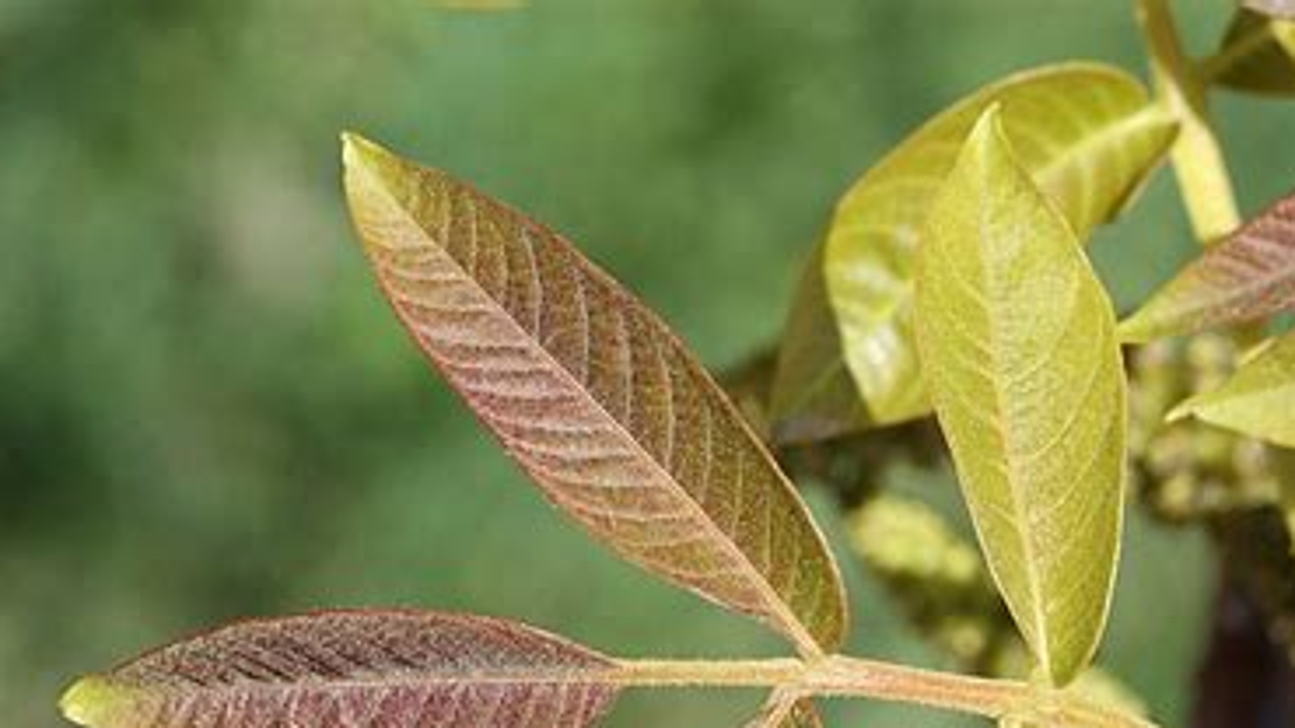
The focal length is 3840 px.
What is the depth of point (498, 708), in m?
0.30
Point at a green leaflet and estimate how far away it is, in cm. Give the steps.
Location: (1023, 397)
Opposite edges: (981, 117), (1072, 677)
Apparent size = √((1072 - 981)² + (677 - 117)²) = 567 px
Actual size ≈ 4.4 cm
Distance from the camera = focal length × actual size / apparent size = 3840 × 4.4 / 567 = 29.8 cm
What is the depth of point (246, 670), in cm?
29.5
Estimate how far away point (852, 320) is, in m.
0.36
